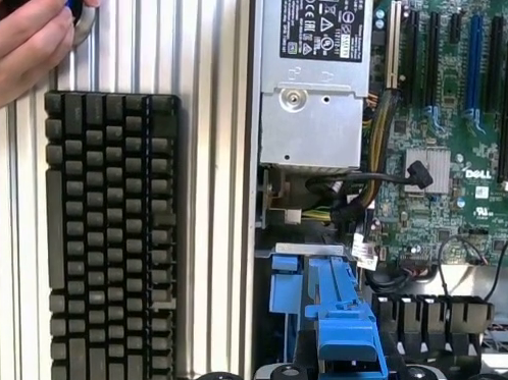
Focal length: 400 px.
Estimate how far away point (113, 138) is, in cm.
37.2
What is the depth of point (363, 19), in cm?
24.3
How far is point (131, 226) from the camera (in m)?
0.378
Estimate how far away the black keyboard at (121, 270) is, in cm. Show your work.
Actual span ≈ 12.0 cm
Opposite edges: (49, 270), (175, 270)
Apparent span = 175 - 49 = 126 px
Depth = focal length * actual span / apparent span = 400 * 12.0 / 126 = 38.1 cm
